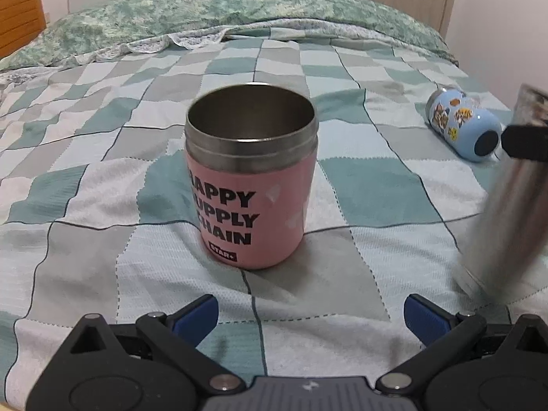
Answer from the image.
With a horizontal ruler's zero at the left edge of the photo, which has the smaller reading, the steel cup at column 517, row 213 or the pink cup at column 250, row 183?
the pink cup
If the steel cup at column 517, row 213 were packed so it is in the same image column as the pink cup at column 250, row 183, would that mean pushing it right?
no
